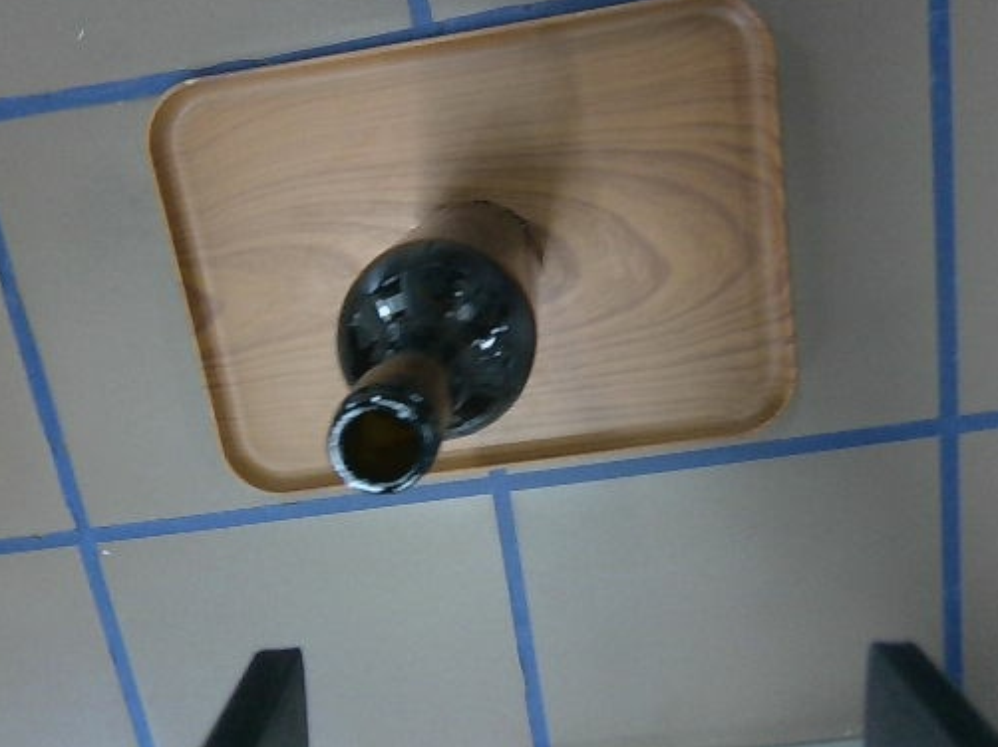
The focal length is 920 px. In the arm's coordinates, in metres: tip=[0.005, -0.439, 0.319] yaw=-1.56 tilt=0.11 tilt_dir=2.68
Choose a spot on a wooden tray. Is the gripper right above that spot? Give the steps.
Wooden tray: at (619, 126)
Where the gripper would land: (566, 316)
Gap right in the image ~ 0.027 m
Gap up in the image ~ 0.096 m
Image right, in the arm's axes = (cos(yaw), sin(yaw)) = (cos(-1.56), sin(-1.56)) = (0.011, -1.000)
Image up, in the arm's axes = (-sin(yaw), cos(yaw)) = (1.000, 0.011)
Move = gap right * image right + gap up * image up = 0.027 * (0.011, -1.000) + 0.096 * (1.000, 0.011) = (0.096, -0.026) m
New position = tip + move = (0.005, -0.439) + (0.096, -0.026) = (0.101, -0.465) m
Distance to move = sqrt(0.096**2 + (-0.026)**2) = 0.099 m
Lined up (within 0.02 m)? 0.099 >= 0.02, so no
